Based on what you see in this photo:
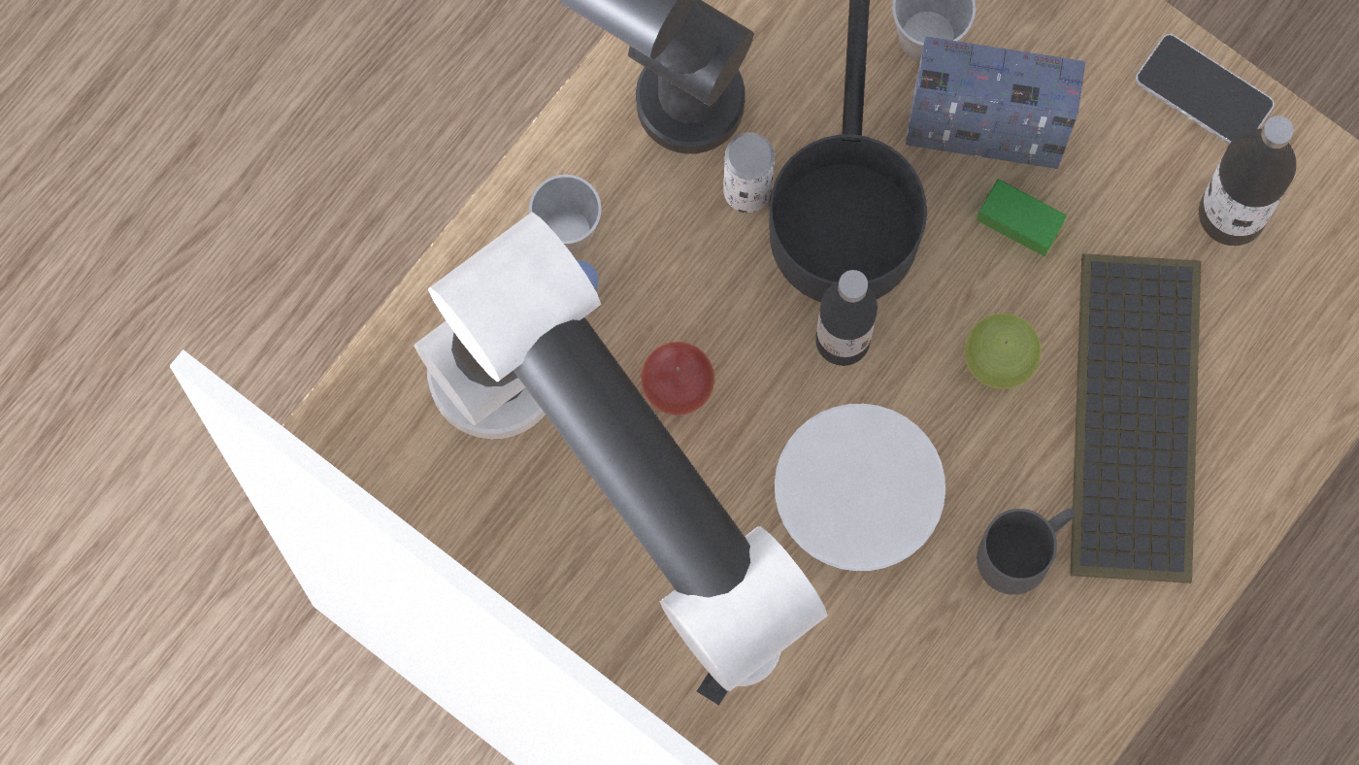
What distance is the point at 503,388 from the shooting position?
363.9 centimetres

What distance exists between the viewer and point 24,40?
4.779 m

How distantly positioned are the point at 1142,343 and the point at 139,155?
159.8 cm

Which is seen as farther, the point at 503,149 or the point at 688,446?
the point at 503,149

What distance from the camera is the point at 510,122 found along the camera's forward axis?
15.587ft

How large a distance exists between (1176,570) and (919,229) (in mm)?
461

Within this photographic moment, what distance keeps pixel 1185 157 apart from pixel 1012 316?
29.0cm

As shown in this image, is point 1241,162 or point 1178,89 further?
point 1178,89

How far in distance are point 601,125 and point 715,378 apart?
1.034 ft

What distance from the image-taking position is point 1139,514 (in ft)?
12.229

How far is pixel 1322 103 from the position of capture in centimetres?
475.8

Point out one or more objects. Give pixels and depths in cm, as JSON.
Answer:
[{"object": "keyboard", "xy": [1136, 418], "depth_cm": 375.5}, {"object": "mug", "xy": [1019, 549], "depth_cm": 373.1}]

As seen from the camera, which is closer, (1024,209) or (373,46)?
(1024,209)

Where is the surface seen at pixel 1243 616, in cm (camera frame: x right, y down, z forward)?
(74.9, 31.1, 459.1)

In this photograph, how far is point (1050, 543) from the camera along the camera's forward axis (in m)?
3.681

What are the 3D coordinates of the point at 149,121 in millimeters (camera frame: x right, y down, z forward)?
(-727, -358, 4751)

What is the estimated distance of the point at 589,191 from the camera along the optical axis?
3748mm

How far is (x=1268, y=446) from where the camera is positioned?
3762 millimetres
